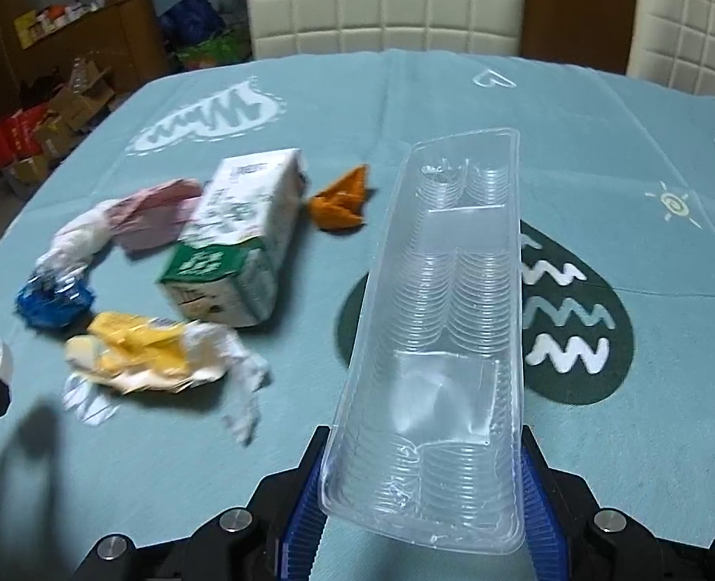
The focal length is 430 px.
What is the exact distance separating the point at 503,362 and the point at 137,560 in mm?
119

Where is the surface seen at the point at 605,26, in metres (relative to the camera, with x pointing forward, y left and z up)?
(0.512, -0.370, 0.440)

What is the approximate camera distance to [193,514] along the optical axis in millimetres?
154

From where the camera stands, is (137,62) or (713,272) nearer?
(713,272)

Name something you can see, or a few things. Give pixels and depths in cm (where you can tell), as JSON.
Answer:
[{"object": "orange scrap", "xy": [345, 203], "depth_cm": 25.6}, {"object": "long clear plastic tray", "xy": [451, 322]}]

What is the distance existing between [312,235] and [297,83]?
0.865 feet

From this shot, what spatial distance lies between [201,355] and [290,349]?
0.04 meters

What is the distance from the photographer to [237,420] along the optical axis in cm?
18.1

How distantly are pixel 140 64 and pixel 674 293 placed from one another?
239.2 centimetres

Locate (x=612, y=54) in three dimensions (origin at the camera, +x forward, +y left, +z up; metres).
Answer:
(0.540, -0.392, 0.404)

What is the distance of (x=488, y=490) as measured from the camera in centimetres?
10.8

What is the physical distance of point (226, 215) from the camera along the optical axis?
0.22 metres

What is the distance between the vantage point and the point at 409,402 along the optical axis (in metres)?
0.13

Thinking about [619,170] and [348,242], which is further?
[619,170]

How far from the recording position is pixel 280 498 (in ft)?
0.28

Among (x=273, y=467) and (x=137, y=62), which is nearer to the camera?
(x=273, y=467)

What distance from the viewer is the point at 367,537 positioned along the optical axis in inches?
5.61

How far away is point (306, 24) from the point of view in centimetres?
55.4
